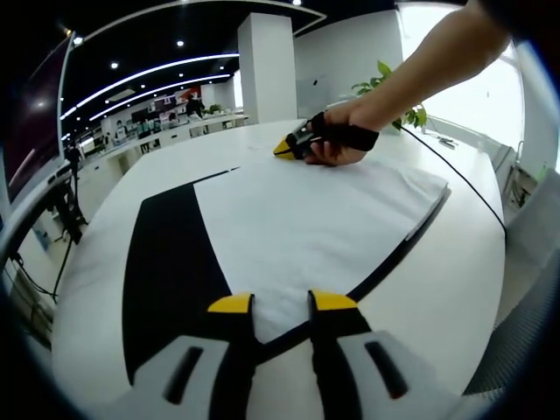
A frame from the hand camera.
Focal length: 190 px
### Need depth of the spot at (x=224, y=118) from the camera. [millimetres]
Approximately 2257 mm

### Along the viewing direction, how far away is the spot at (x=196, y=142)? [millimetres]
Approximately 722 mm

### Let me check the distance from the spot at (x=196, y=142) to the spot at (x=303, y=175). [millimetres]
Approximately 656 mm

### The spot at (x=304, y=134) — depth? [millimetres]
Approximately 297 mm

